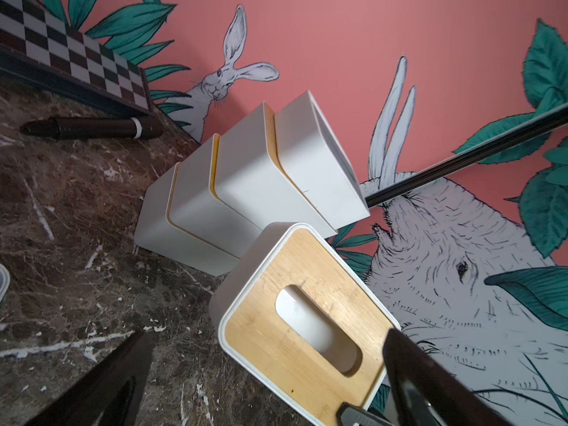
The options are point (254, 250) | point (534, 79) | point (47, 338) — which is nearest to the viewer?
point (254, 250)

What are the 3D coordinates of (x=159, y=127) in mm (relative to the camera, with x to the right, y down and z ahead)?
(-271, -173, 493)

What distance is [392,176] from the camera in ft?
2.985

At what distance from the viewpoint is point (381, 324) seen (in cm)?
27.0

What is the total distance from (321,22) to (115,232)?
1.897ft

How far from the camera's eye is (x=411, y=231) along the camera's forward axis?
0.860 metres

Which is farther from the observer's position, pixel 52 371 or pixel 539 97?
pixel 539 97

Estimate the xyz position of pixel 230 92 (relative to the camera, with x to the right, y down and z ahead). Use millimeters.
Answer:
(-143, -295, 608)

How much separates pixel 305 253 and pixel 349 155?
65.1cm

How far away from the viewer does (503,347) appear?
622 mm

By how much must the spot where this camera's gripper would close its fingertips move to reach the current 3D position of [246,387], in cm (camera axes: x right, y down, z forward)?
(-7.0, 28.3, 39.3)

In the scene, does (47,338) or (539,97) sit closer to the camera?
(47,338)

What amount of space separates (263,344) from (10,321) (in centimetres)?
27.9

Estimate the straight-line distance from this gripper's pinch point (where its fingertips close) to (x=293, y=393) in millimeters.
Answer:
165

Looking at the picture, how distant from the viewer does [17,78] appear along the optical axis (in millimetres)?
317

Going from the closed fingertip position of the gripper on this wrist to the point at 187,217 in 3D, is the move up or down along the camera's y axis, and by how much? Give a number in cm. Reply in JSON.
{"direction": "up", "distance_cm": 4.3}

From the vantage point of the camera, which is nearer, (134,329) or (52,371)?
(52,371)

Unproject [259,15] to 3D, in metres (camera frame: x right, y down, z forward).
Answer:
(-0.055, -0.397, 0.499)

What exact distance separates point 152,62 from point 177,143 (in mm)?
178

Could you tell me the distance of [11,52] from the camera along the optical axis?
0.294 m

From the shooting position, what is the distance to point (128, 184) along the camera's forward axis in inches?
16.65

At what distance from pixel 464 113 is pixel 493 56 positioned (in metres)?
0.142

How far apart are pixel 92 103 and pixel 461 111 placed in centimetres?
93.6

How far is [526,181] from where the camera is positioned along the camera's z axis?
2.450ft

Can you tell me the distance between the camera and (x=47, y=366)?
25.1 cm

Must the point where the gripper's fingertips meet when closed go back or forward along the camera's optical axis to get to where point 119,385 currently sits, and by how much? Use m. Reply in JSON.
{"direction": "back", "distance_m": 0.023}

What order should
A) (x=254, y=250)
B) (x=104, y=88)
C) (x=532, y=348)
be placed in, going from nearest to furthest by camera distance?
1. (x=254, y=250)
2. (x=104, y=88)
3. (x=532, y=348)
